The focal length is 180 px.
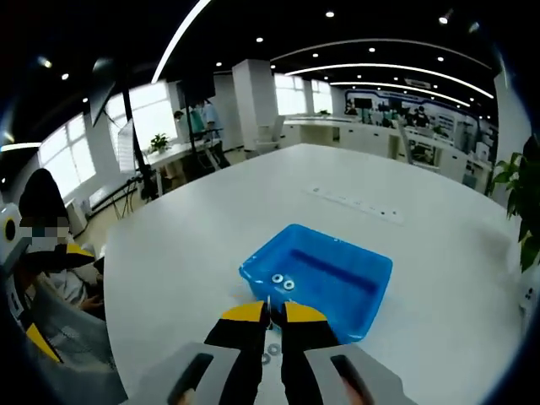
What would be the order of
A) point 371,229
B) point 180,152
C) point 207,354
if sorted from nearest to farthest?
1. point 207,354
2. point 371,229
3. point 180,152

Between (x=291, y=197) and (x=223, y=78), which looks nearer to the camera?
(x=291, y=197)

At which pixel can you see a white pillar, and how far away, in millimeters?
(250, 98), 3153 millimeters

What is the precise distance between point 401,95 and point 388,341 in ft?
21.458

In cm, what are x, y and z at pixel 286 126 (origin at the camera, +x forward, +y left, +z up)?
(288.2, -24.7, 157.3)

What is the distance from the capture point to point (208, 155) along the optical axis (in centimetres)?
203.0

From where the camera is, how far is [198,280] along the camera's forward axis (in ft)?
0.872

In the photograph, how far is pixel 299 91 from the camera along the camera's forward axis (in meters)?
4.622

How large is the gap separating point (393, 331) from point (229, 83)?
505.9cm

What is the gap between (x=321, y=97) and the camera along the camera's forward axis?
512.8 cm

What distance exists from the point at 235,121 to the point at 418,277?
15.882 feet

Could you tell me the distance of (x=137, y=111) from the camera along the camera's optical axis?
2557mm

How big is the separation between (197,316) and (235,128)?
4775 millimetres

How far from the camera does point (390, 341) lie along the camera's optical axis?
0.142m

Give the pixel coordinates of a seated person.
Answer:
[69,287]

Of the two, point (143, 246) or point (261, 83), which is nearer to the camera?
point (143, 246)

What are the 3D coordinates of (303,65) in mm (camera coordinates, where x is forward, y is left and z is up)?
(3422, -812, 3942)

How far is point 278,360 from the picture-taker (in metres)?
0.153

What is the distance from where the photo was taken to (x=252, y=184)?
0.578 m
